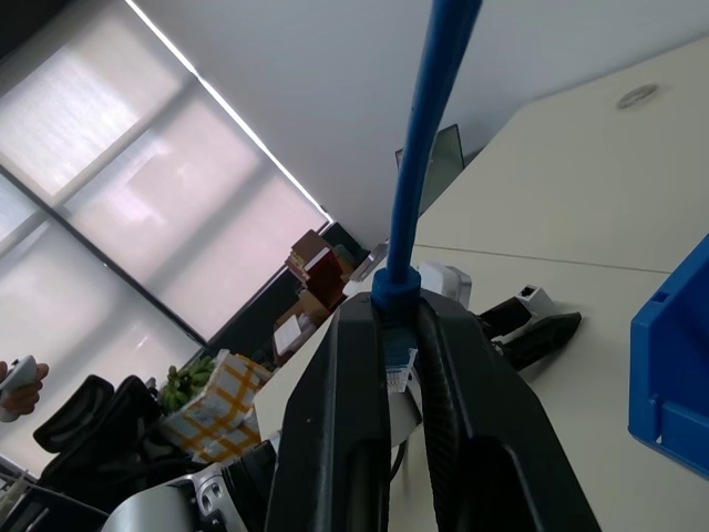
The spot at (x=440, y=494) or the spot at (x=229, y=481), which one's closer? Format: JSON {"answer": "spot at (x=440, y=494)"}
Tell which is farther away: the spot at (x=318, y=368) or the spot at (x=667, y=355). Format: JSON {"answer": "spot at (x=667, y=355)"}
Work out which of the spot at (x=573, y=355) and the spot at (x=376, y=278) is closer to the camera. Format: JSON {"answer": "spot at (x=376, y=278)"}
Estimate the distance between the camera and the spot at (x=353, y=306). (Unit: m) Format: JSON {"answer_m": 0.086}
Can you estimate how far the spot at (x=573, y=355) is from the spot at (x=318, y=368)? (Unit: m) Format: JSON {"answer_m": 0.361}
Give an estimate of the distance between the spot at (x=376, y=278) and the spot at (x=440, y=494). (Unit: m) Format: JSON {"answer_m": 0.042}
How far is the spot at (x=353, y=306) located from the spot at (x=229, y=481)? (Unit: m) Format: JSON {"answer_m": 0.282}
